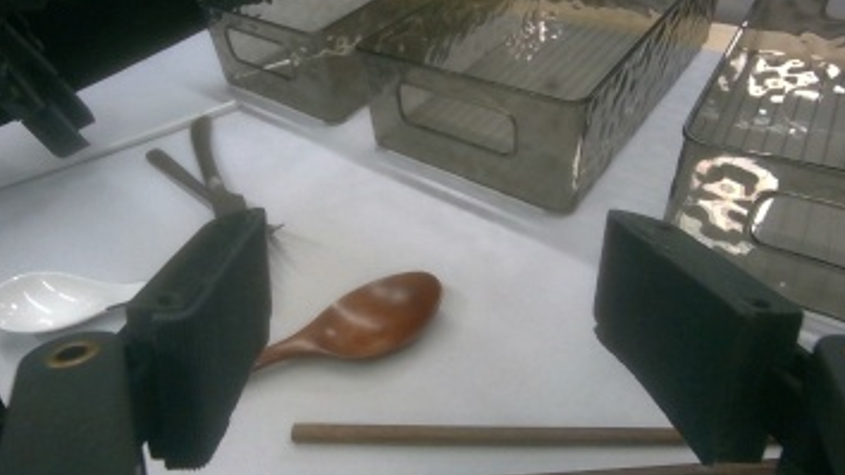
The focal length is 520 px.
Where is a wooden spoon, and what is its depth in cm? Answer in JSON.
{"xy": [373, 321], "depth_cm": 24.3}
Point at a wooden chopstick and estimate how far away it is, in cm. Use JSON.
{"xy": [311, 433], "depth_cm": 22.1}
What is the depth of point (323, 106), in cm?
39.8
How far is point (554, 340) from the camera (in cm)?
24.2
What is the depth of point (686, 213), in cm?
24.1
